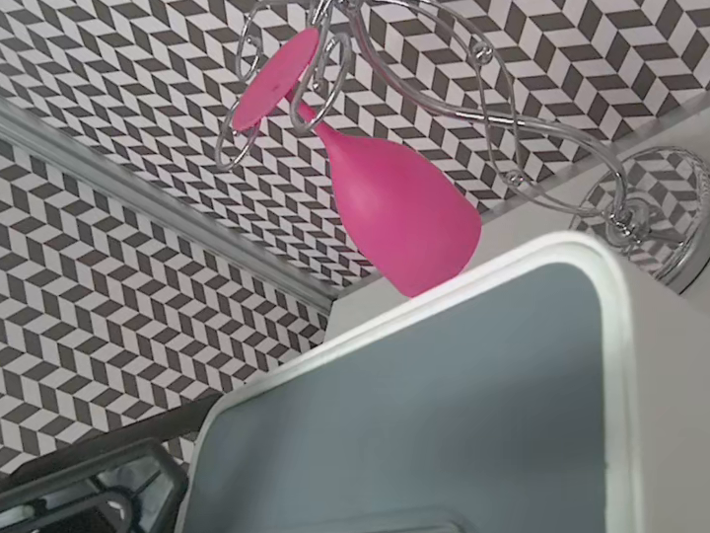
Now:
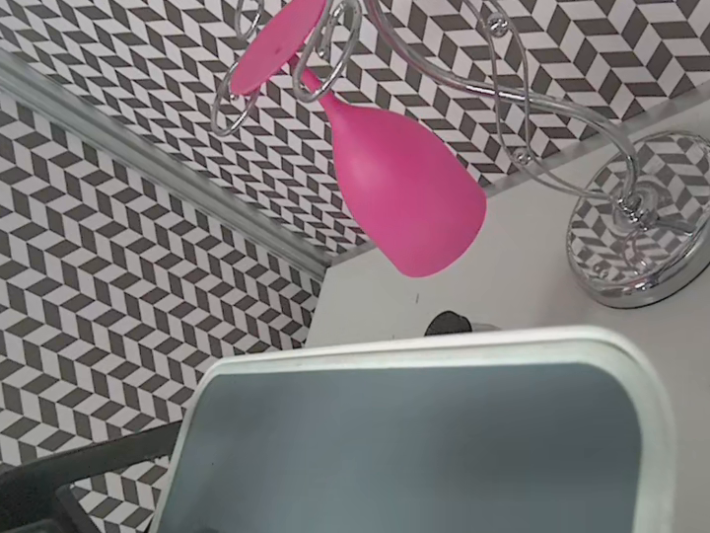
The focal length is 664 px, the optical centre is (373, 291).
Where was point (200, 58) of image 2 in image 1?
[204, 104]
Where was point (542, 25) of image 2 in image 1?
[529, 53]
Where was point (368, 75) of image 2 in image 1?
[365, 111]
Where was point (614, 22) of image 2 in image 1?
[598, 47]
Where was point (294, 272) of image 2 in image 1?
[301, 307]
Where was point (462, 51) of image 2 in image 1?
[454, 83]
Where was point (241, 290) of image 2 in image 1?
[250, 327]
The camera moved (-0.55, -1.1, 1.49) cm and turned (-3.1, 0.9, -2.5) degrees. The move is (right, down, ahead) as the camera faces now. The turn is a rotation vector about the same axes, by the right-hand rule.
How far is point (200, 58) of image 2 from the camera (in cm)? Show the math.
In image 1: (204, 104)
Lens distortion: small, but non-square pixels can throw off triangulation
Depth by eye ~ 70.1 cm
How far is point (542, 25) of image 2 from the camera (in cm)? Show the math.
In image 1: (529, 53)
Lens distortion: small, but non-square pixels can throw off triangulation
Depth by eye ~ 56.2 cm
